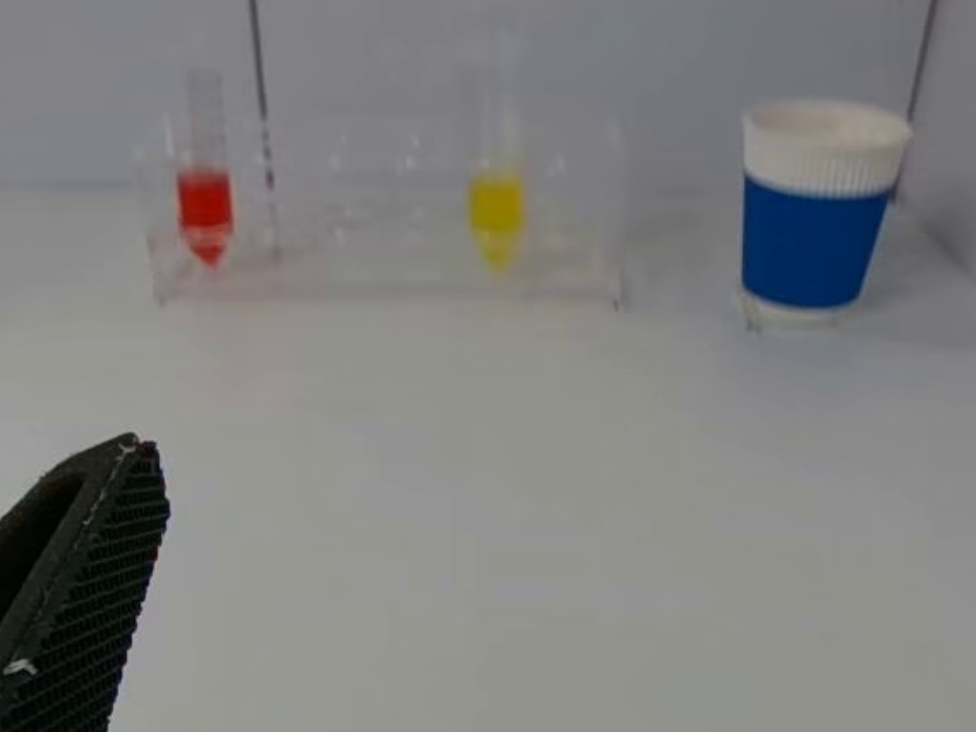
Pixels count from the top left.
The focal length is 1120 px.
- How far away from the viewer does the cup at (820, 146) sit in cm?
- Roughly 49 cm from the viewpoint.
- Tell me if the cup at (820, 146) would slide into a 16 cm opening without touching the sides.
- yes
